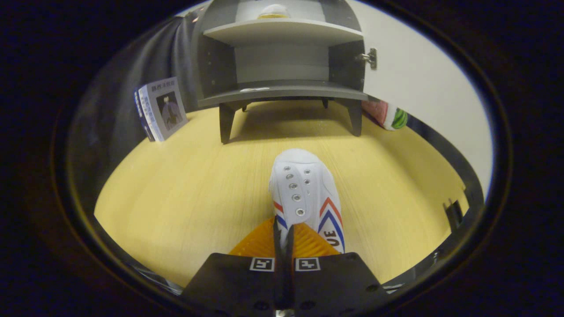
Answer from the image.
### What is the depth value of the surface at x=372, y=252?
Around 4.9 inches.

### Where along the depth axis is the yellow wooden floor at x=176, y=193, counting from the camera?
Around 8.1 inches.

### The surface at x=253, y=165 is how far from the camera?
Around 10.2 inches.

### I'd like the distance from the camera to the surface at x=265, y=204.
Around 7.8 inches.

### Determine the additional camera distance of the surface at x=167, y=158 over the surface at x=350, y=184.
Around 2.9 inches.

### what is distance of the surface at x=210, y=138 to the camera
Around 13.8 inches.

